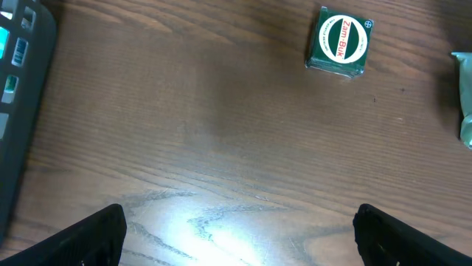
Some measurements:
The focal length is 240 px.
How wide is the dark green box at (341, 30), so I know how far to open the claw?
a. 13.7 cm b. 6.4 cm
b
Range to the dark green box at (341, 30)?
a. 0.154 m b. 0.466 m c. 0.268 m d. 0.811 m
c
